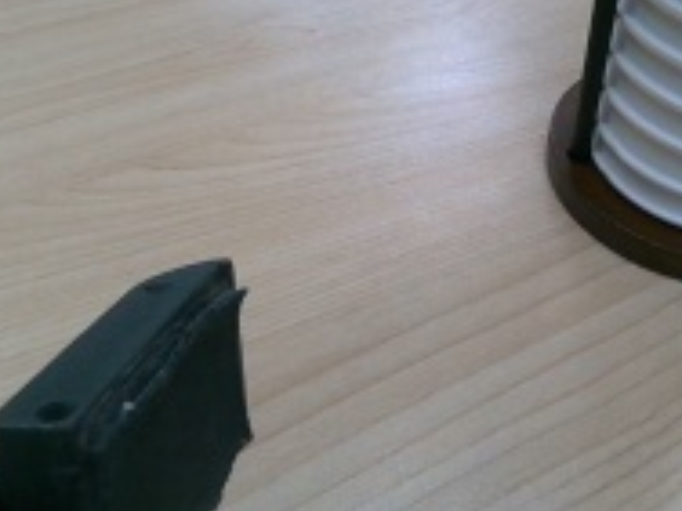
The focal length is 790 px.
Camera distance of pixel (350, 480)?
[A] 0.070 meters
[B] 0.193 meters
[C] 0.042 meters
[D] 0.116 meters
B
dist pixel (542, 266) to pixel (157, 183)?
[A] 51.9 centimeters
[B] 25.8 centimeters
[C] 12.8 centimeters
C
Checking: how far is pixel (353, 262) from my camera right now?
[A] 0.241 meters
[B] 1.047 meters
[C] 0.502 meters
A
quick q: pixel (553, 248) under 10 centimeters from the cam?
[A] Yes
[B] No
B
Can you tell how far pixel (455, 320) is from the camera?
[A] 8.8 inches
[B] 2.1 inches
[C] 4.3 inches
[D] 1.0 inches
A
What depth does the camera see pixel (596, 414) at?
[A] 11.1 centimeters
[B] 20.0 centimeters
B
